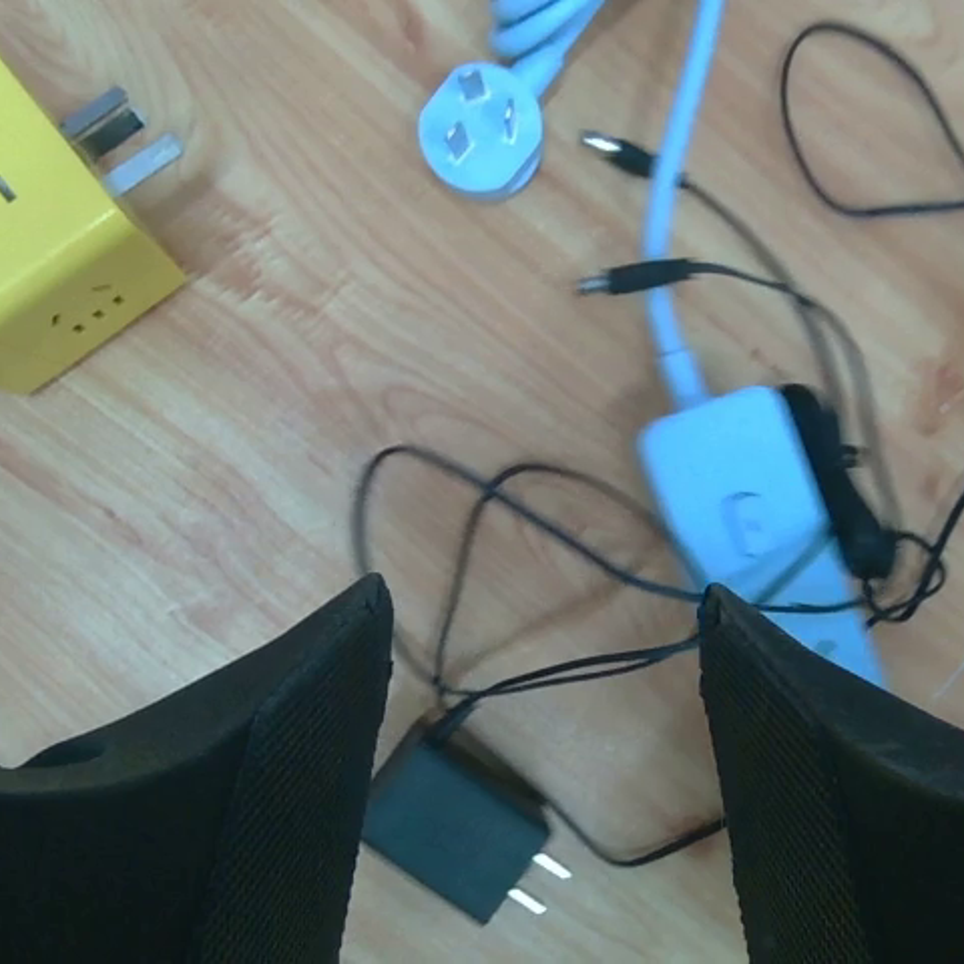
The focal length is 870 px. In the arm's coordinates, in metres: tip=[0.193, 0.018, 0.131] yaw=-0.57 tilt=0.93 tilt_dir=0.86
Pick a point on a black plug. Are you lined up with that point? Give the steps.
Black plug: pixel (454, 822)
Spot straight below the gripper: (473, 565)
Offset right in the picture ≈ -0.005 m
Offset up in the picture ≈ -0.071 m
Picture right, in the arm's axes = (cos(yaw), sin(yaw)) = (cos(-0.57), sin(-0.57)) = (0.842, -0.540)
Picture up, in the arm's axes = (-sin(yaw), cos(yaw)) = (0.540, 0.842)
Move = offset right · picture right + offset up · picture up = -0.005 · (0.842, -0.540) + (-0.071) · (0.540, 0.842) = (-0.043, -0.057) m
New position = tip + move = (0.193, 0.018) + (-0.043, -0.057) = (0.150, -0.039) m
Length of the move = √((-0.043)² + (-0.057)²) = 0.071 m
Lined up (within 0.02 m)? 0.071 ≥ 0.02, so no
